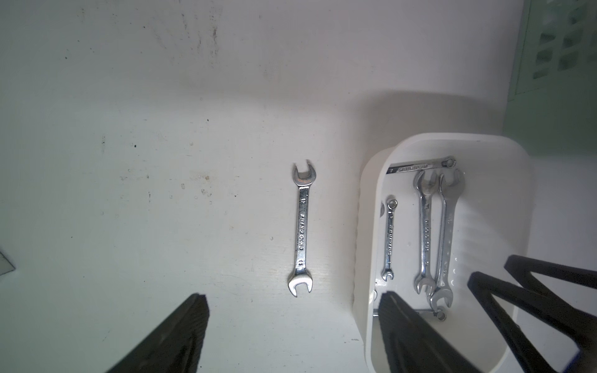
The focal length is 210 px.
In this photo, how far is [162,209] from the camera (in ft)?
0.76

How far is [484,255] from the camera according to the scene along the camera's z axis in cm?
24.8

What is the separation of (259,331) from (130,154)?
24.4cm

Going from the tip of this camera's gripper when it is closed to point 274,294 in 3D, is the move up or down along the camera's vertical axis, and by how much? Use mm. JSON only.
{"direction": "down", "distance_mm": 77}

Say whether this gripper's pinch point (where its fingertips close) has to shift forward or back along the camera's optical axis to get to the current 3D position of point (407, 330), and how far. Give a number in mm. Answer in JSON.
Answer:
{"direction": "back", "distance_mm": 22}

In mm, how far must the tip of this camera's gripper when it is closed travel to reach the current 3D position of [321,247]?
166

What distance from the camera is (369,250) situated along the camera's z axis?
0.671 feet

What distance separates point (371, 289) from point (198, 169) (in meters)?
0.21

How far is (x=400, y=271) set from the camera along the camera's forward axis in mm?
269

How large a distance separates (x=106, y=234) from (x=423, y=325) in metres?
0.30

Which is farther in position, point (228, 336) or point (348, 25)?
point (228, 336)

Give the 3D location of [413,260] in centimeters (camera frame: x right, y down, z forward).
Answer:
(15.2, 9.2, 27.0)

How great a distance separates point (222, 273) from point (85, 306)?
155 mm

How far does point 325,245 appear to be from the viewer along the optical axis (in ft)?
0.84

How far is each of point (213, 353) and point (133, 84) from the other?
303 millimetres

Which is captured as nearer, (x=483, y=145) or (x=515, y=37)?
(x=483, y=145)

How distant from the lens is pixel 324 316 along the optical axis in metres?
0.27

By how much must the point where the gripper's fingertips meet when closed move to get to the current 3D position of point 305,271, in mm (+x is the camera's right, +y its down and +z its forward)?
(11, 50, 161)

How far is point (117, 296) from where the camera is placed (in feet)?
0.78

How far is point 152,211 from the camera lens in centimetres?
23.1

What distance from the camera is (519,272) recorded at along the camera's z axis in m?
0.17

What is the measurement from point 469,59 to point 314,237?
10.77 inches

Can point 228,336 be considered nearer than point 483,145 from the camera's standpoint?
No

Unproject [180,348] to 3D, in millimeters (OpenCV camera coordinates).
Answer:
(-42, 56, 75)

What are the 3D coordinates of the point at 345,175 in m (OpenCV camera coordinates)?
(0.059, -0.010, 0.249)
